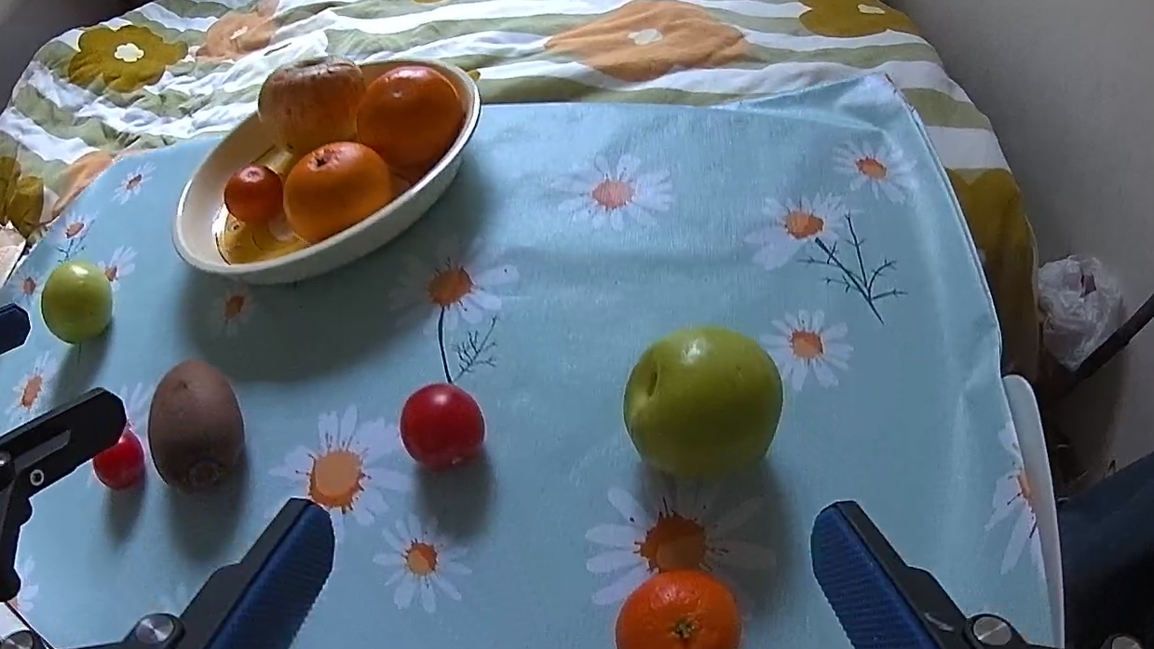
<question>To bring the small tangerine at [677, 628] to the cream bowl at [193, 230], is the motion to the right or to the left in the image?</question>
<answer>Left.</answer>
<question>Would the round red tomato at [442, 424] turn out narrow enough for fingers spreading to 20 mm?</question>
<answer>No.</answer>
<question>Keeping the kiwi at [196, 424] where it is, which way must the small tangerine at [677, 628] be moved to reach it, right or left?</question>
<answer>Left.</answer>
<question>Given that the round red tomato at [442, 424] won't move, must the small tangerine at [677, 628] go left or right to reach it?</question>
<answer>Left.</answer>
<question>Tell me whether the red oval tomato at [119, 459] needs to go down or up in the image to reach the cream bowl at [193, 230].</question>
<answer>Up.</answer>
